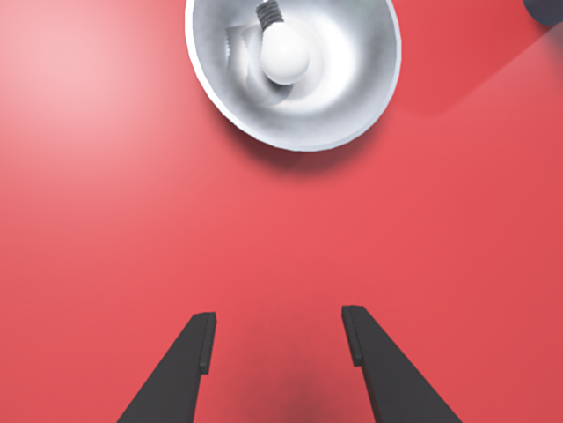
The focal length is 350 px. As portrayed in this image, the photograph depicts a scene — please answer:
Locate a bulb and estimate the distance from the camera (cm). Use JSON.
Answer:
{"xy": [281, 46], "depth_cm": 18.9}

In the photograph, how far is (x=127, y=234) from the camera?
198mm

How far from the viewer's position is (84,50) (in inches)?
7.54

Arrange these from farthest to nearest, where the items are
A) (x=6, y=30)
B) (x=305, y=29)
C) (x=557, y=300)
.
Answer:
(x=557, y=300) → (x=305, y=29) → (x=6, y=30)

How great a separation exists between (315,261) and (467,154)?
5.57 inches

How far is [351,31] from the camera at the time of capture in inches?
8.71

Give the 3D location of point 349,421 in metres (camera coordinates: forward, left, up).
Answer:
(0.236, -0.046, -0.142)

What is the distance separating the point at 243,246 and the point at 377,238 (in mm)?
93

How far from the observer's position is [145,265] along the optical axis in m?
0.20

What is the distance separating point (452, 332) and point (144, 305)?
215mm

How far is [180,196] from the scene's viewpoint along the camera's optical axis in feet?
0.68

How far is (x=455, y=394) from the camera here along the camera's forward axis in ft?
0.85

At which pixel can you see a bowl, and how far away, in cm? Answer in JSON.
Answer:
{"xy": [331, 81], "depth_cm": 22.6}

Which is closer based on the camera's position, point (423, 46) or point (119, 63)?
point (119, 63)

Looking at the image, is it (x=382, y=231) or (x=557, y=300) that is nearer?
(x=382, y=231)

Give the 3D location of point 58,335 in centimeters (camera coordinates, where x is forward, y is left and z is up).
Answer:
(18.9, 12.1, -6.7)

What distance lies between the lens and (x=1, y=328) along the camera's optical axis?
182mm

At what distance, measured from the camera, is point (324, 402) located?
0.759 feet

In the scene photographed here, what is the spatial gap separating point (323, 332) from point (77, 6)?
239 mm
